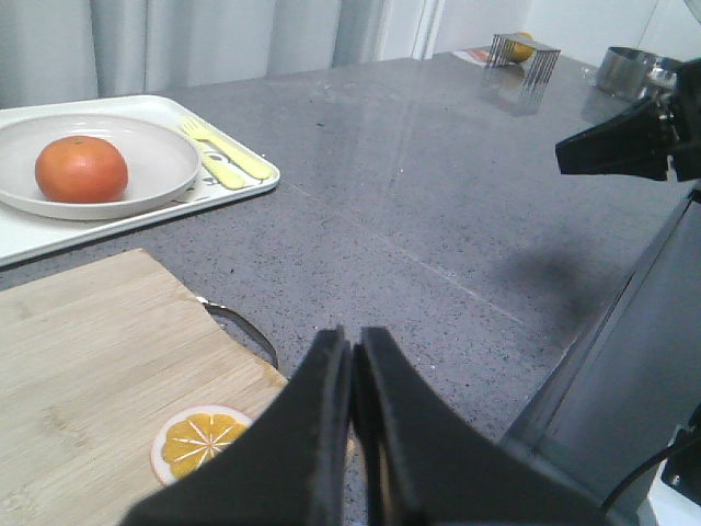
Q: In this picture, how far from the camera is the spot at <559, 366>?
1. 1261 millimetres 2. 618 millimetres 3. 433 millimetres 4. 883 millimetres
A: 3
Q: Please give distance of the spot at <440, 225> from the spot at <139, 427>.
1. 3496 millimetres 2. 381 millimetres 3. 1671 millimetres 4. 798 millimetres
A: 2
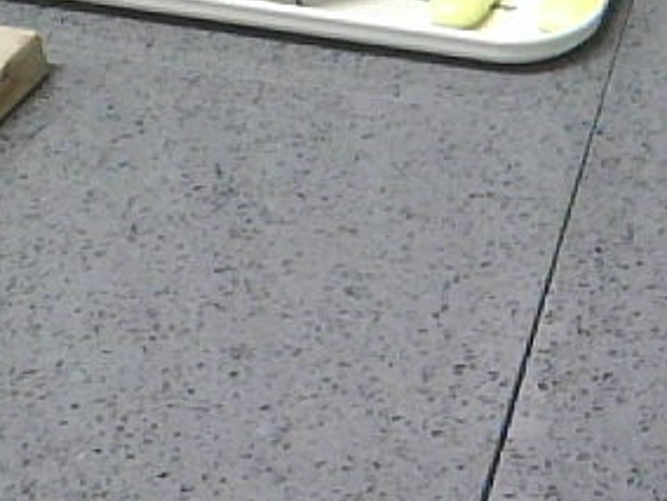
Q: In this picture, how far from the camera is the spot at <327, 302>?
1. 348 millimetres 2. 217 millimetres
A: 1
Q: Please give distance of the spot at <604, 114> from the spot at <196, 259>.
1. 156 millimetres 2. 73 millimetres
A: 1
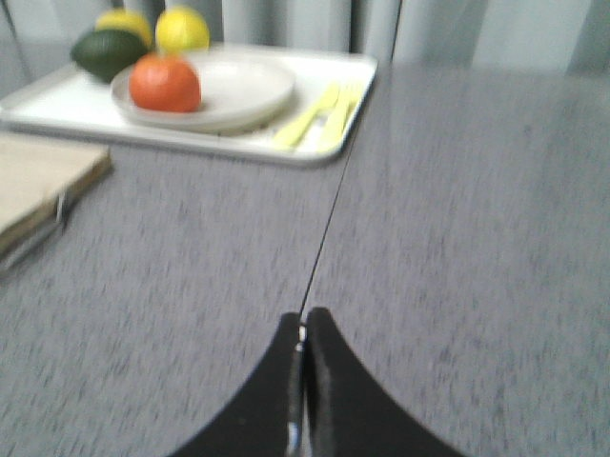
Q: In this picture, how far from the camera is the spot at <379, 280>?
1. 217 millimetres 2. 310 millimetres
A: 2
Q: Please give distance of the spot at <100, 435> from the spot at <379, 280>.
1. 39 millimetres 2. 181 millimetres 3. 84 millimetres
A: 2
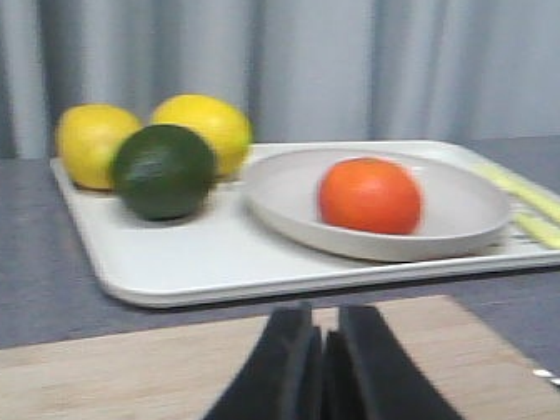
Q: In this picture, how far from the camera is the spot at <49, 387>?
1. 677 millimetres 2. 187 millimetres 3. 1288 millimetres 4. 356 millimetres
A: 4
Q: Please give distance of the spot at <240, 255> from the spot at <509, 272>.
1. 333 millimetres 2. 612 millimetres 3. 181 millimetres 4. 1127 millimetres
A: 3
